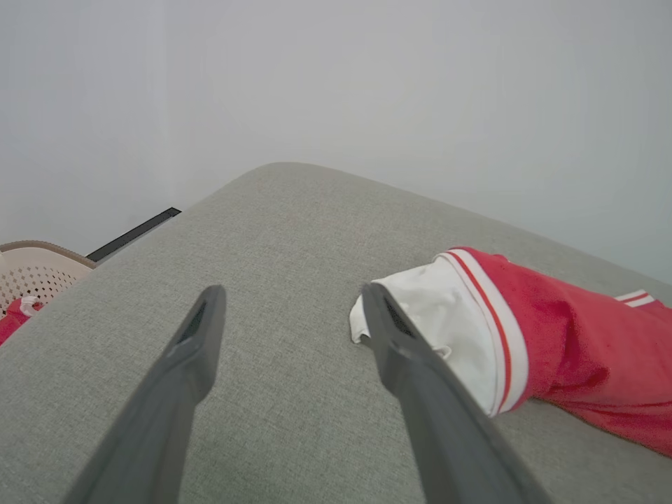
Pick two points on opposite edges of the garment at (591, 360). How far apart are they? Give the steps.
Real size ≈ 8.4 cm
Endpoints: (577, 415), (609, 297)
Size in pixels = √((609 − 577)² + (415 − 297)²) = 122 px
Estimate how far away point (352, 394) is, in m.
0.227
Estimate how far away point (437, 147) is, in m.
0.583
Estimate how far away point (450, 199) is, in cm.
61.6
